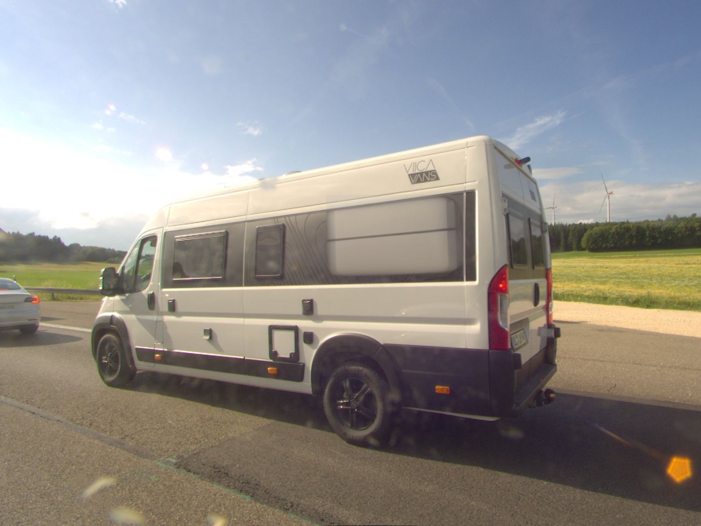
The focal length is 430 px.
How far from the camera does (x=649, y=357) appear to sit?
24.9 ft

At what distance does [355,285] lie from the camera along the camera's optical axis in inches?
148

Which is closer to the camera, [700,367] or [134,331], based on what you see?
[134,331]

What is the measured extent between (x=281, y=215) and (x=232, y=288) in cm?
98

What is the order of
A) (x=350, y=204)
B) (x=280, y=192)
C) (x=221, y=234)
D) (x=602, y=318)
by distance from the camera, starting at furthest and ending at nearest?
(x=602, y=318) > (x=221, y=234) > (x=280, y=192) > (x=350, y=204)

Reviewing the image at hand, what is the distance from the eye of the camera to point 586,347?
8.67 metres

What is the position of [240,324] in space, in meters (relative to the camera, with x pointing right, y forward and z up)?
(-1.15, 4.56, -0.62)

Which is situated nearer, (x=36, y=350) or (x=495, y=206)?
(x=495, y=206)

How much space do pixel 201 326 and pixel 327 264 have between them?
188cm

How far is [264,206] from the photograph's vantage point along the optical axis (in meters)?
4.50

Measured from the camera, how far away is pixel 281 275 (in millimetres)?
4290

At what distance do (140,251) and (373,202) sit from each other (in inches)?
137

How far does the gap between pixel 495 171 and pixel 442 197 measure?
1.44 ft

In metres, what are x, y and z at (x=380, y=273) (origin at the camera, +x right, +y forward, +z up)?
(0.25, 3.62, -0.09)

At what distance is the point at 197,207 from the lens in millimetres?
5174

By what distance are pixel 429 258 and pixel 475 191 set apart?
607 mm

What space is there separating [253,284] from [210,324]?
756 millimetres

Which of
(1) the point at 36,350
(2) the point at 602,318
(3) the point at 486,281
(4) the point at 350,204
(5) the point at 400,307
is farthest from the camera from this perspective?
(2) the point at 602,318

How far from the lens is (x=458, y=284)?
3243mm

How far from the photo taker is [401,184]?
11.8 feet

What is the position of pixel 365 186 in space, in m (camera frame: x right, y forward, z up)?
(0.13, 3.80, 0.65)

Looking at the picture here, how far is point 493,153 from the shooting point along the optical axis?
3.23 metres

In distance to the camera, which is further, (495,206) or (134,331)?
(134,331)
